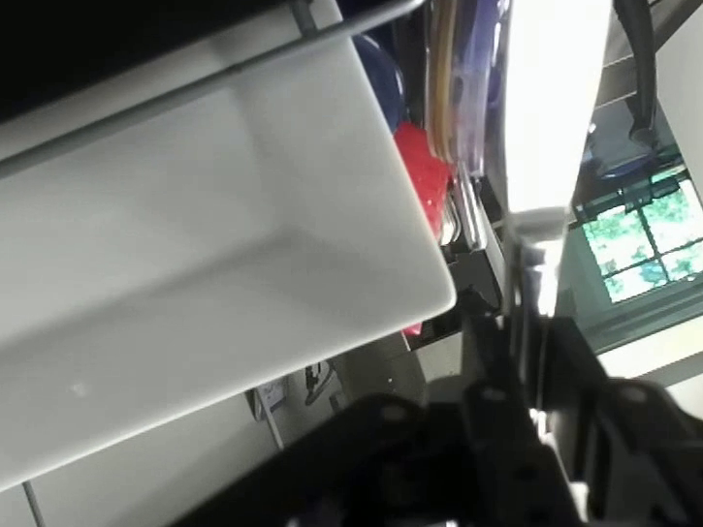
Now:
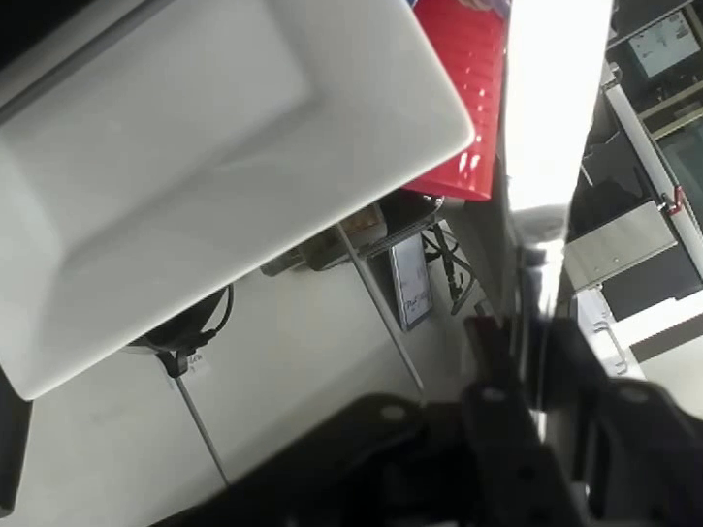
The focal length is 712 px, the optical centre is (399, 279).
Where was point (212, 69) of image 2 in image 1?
[180, 189]
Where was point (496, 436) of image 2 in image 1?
on the gripper
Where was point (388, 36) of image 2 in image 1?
[377, 187]
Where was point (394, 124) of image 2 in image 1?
[373, 275]
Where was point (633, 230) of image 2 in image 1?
hidden
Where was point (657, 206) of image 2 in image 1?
hidden
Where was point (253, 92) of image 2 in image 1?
[222, 219]
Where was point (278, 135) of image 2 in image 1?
[243, 267]
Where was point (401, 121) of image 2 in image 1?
[381, 273]
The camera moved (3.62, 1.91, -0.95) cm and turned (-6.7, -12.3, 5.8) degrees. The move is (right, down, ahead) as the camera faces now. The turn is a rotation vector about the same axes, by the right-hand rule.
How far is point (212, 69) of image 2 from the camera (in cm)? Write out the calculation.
Match in image 1: (180, 189)
Lens distortion: small
With the camera's turn undone = (180, 189) rotated by (6.7, 12.3, -5.8) degrees = (325, 123)
Shift in x = 325 - 212 = 113 px
Pixels from centre = 325 - 399 = -74 px
Depth = (focal length * move right - pixels from centre * move ahead) / shift = (712 * 3.62 - (-74) * (-0.95)) / 113 = (2577.44 - 70.3) / 113 = 2507.14 / 113 = 22.2 cm
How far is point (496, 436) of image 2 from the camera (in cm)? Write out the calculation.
Match in image 1: it moves with the camera, so can't triangulate
Depth ~ 10.8 cm
